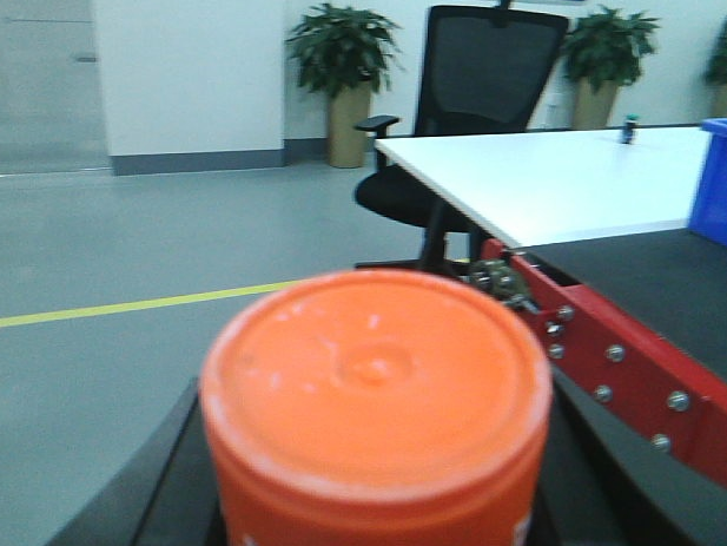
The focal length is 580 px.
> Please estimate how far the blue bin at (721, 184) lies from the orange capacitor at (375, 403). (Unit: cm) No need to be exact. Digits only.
98
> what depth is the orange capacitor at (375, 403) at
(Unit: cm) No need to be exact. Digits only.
8
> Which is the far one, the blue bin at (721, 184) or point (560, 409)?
blue bin at (721, 184)
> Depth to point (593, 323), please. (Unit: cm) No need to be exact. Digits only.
73
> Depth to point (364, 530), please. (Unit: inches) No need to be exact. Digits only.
3
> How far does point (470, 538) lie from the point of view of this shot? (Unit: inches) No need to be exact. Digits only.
3
